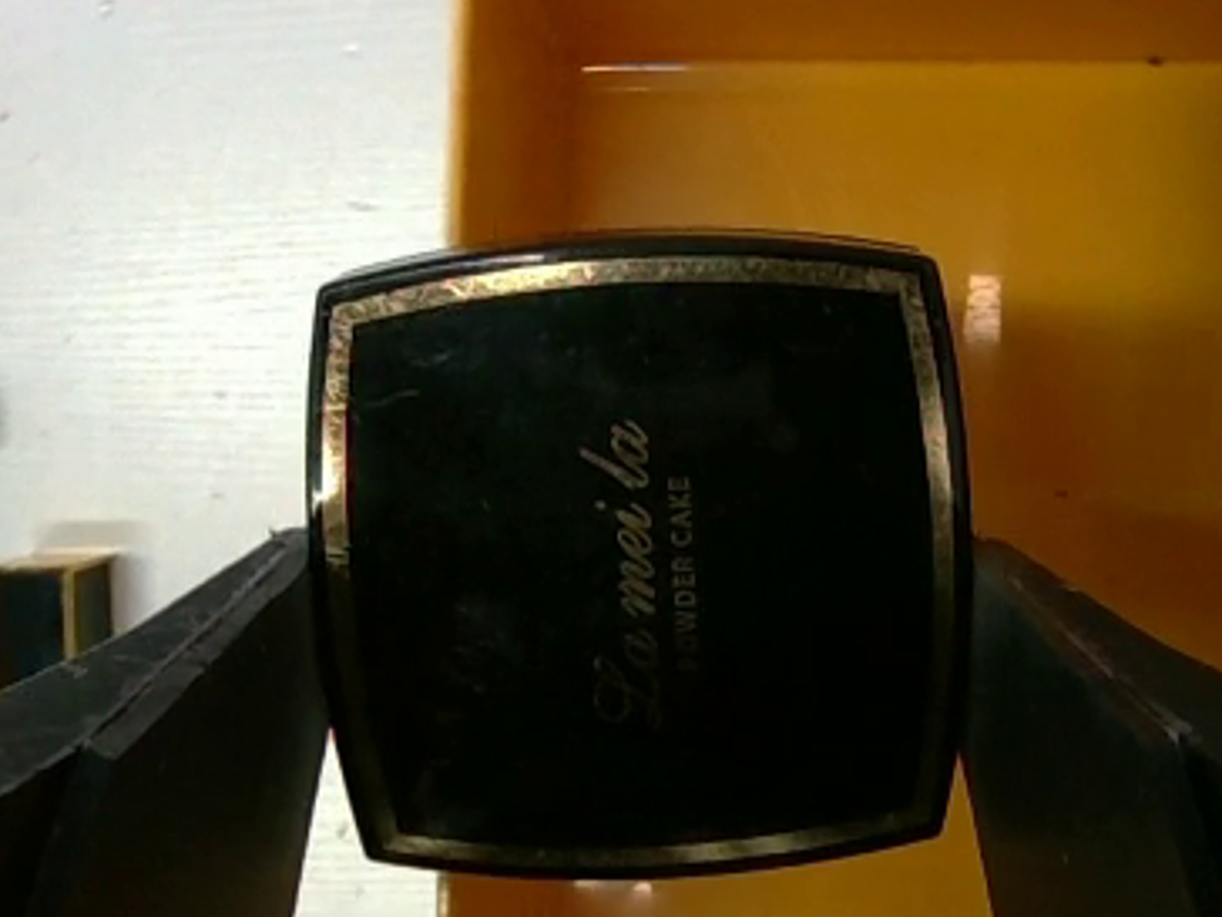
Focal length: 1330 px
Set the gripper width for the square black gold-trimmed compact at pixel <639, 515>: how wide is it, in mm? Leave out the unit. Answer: 65
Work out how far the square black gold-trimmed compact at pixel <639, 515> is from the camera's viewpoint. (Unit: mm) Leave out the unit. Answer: 130
